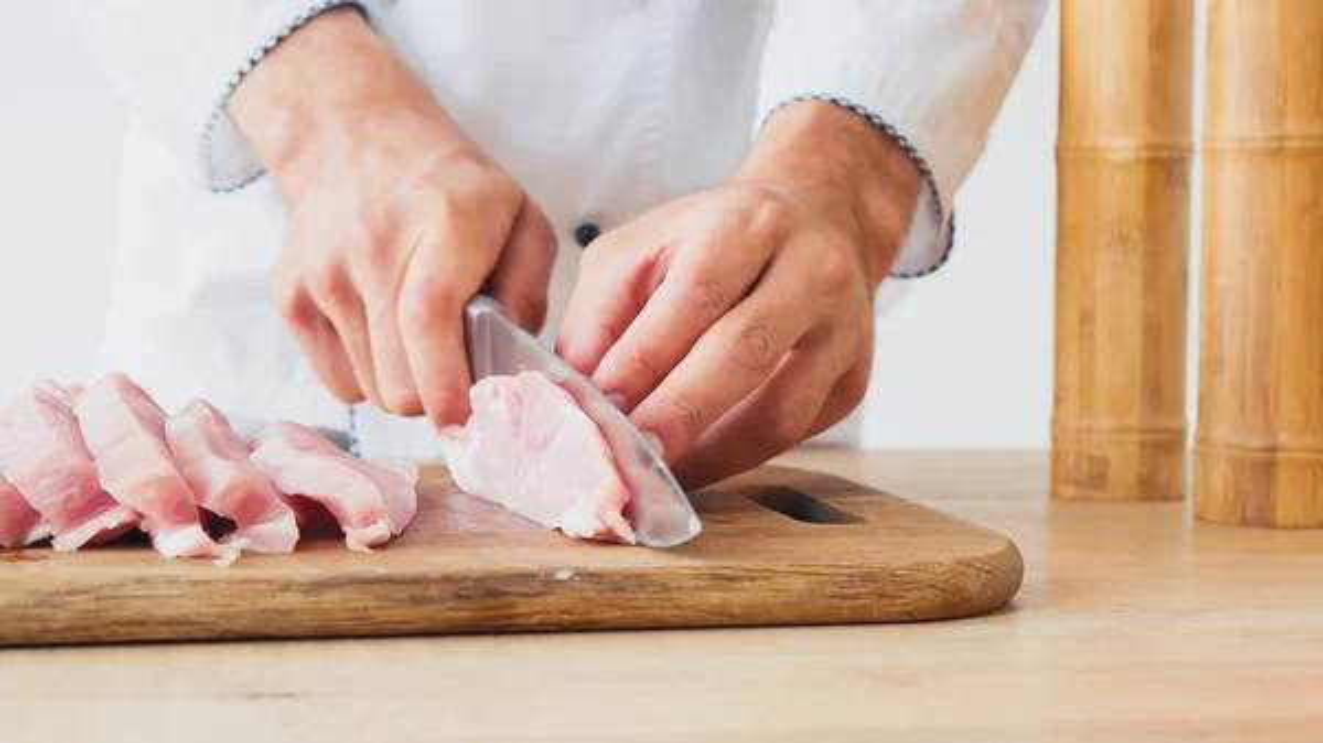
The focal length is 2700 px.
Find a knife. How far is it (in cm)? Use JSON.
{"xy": [620, 435], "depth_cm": 121.4}
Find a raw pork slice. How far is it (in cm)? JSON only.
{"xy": [539, 457], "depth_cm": 125.3}
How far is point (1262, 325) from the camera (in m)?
1.380
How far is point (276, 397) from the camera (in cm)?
176.6
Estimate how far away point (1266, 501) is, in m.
1.387
